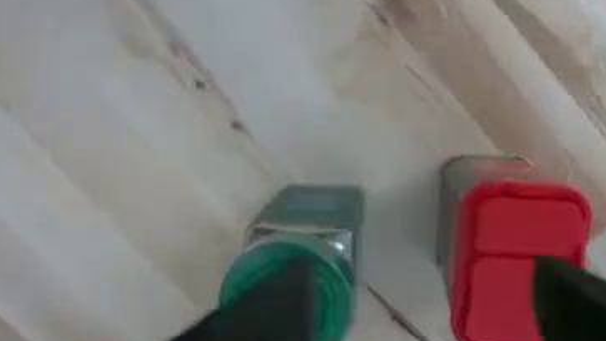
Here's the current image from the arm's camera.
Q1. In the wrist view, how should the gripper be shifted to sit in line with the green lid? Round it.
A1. 1 inch to the left, 2 inches down

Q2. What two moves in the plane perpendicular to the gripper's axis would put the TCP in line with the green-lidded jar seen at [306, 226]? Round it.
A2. 1 inch left; 1 inch down

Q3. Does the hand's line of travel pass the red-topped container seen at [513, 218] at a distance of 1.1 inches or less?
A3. no

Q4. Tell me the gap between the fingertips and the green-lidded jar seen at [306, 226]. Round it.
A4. 4 inches

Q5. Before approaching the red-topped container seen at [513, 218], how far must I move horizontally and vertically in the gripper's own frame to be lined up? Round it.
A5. 1 inch right, 1 inch down

